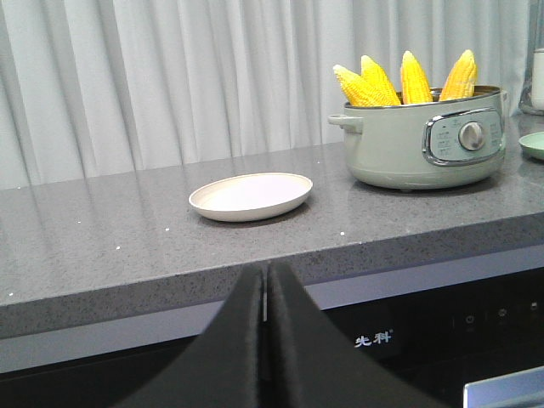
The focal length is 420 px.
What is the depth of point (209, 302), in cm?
49.9
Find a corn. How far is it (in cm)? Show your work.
Position in the image: (463, 74)
Endpoints: (449, 73), (474, 83)
Apparent size = sqrt((474 - 449)^2 + (83 - 73)^2) = 27 px
Physical size ≈ 4.3 cm
Depth = focal length * physical size / apparent size = 420 * 4.3 / 27 = 66.9 cm
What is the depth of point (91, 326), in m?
0.497
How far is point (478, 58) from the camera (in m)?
1.148
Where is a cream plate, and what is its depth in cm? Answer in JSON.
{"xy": [531, 144], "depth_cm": 76.2}
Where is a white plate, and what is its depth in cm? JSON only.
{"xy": [250, 197], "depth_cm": 70.6}
